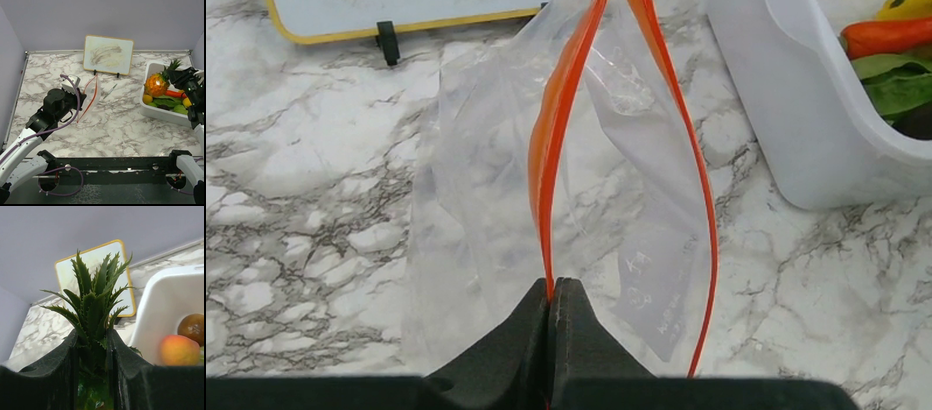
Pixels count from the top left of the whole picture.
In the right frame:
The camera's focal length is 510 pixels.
Say whether the spot at pixel (716, 216) is located less than 30 inches from the camera that shot this.
[A] Yes
[B] No
A
Which is the far one, the spot at pixel (306, 214) or the spot at pixel (513, 28)?
[A] the spot at pixel (513, 28)
[B] the spot at pixel (306, 214)
A
From the camera's viewpoint, is the spot at pixel (700, 39) closer in than the spot at pixel (431, 67)?
[A] Yes
[B] No
B
Let me know the depth of the spot at pixel (758, 214).
[A] 29.9 inches
[B] 17.8 inches
B
